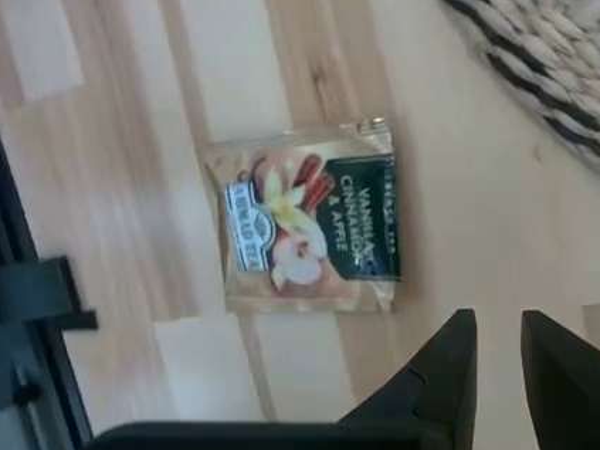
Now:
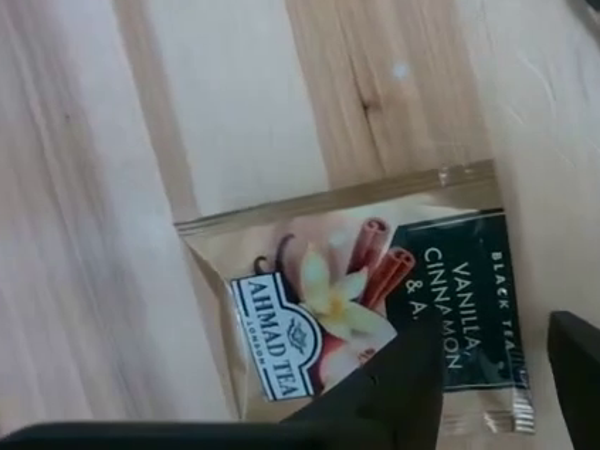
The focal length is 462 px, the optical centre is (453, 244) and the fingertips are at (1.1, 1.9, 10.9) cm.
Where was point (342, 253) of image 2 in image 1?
[291, 173]
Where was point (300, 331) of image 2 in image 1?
[262, 223]
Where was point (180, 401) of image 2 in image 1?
[195, 275]
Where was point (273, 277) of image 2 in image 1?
[248, 185]
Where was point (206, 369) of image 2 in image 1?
[211, 252]
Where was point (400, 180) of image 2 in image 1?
[334, 128]
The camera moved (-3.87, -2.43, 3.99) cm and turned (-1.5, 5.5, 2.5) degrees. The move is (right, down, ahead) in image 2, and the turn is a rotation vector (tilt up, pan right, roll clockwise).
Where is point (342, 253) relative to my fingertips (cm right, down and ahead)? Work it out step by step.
In image 1: (291, 173)
Lens distortion: small
Without the rotation = (291, 173) rotated by (1.5, -5.5, -2.5) degrees = (235, 166)
Parallax in x = 235 - 342 = -107 px
Pixels from centre = 235 - 453 = -218 px
Depth = (focal length * move right - pixels from centre * move ahead) / parallax = (462 * (-3.87) - (-218) * 3.99) / (-107) = (-1787.94 - (-869.82)) / (-107) = -918.12 / (-107) = 8.6 cm
Right of the camera = (x - centre x) * depth / focal length = (342 - 453) * 8.6 / 462 = -2.1 cm
Down from the camera = (y - centre y) * depth / focal length = (253 - 244) * 8.6 / 462 = 0.2 cm
Offset = (right, down, depth) - fingertips = (-2.1, 0.2, 8.6) - (1.1, 1.9, 10.9) = (-3.2, -1.7, -2.3) cm
Would closing now pinch that exact spot? no
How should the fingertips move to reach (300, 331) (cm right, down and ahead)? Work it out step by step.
In image 1: (262, 223)
Lens distortion: small
Without the rotation = (262, 223) rotated by (1.5, -5.5, -2.5) degrees = (206, 219)
Parallax in y = 219 - 331 = -112 px
Pixels from centre = 219 - 244 = -25 px
Depth = (focal length * move down - pixels from centre * move ahead) / parallax = (462 * (-2.43) - (-25) * 3.99) / (-112) = (-1122.66 - (-99.75)) / (-112) = -1022.91 / (-112) = 9.1 cm
Right of the camera = (x - centre x) * depth / focal length = (300 - 453) * 9.1 / 462 = -3.0 cm
Down from the camera = (y - centre y) * depth / focal length = (331 - 244) * 9.1 / 462 = 1.7 cm
Offset = (right, down, depth) - fingertips = (-3.0, 1.7, 9.1) - (1.1, 1.9, 10.9) = (-4.1, -0.2, -1.8) cm
Would closing now pinch that exact spot? maybe
